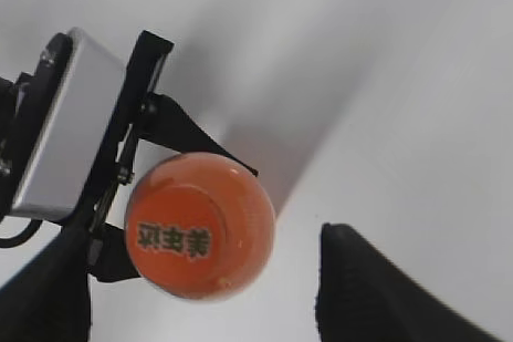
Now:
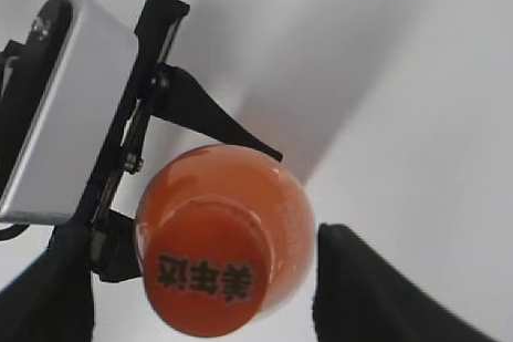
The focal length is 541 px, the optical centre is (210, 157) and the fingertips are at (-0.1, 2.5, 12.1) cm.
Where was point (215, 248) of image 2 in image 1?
[181, 216]
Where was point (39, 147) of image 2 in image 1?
[46, 150]
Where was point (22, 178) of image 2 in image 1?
[33, 177]
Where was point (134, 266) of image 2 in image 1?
[127, 267]
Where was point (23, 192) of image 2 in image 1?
[34, 188]
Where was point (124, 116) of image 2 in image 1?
[117, 137]
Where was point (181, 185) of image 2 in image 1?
[162, 185]
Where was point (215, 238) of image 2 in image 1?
[182, 208]
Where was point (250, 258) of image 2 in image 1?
[209, 225]
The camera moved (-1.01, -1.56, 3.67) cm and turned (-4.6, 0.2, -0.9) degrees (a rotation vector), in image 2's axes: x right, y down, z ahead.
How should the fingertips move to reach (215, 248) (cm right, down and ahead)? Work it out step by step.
Same point in image 1: (181, 216)
Lens distortion: small
Without the rotation = (181, 216) rotated by (4.6, -0.2, 0.9) degrees = (179, 172)
Parallax in y = 172 - 248 = -76 px
Pixels from centre = 172 - 157 = 15 px
Depth = (focal length · move down - pixels from centre · move ahead) / parallax = (541 · (-1.56) - 15 · 3.67) / (-76) = (-843.96 - 55.05) / (-76) = -899.01 / (-76) = 11.8 cm
Right of the camera = (x - centre x) · depth / focal length = (215 - 210) · 11.8 / 541 = 0.1 cm
Down from the camera = (y - centre y) · depth / focal length = (248 - 157) · 11.8 / 541 = 2.0 cm
Offset = (right, down, depth) - fingertips = (0.1, 2.0, 11.8) - (-0.1, 2.5, 12.1) = (0.2, -0.5, -0.3) cm
Between the fingers? yes
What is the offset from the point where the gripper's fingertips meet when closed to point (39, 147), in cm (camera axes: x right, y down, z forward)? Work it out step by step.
Same point in image 1: (46, 150)
Lens distortion: small
Without the rotation = (46, 150) rotated by (4.6, -0.2, 0.9) degrees = (44, 104)
Parallax in y = 104 - 147 = -43 px
Pixels from centre = 104 - 157 = -53 px
Depth = (focal length · move down - pixels from centre · move ahead) / parallax = (541 · (-1.56) - (-53) · 3.67) / (-43) = (-843.96 - (-194.51)) / (-43) = -649.45 / (-43) = 15.1 cm
Right of the camera = (x - centre x) · depth / focal length = (39 - 210) · 15.1 / 541 = -4.8 cm
Down from the camera = (y - centre y) · depth / focal length = (147 - 157) · 15.1 / 541 = -0.3 cm
Offset = (right, down, depth) - fingertips = (-4.8, -0.3, 15.1) - (-0.1, 2.5, 12.1) = (-4.7, -2.8, 3.0) cm
Between the fingers? no
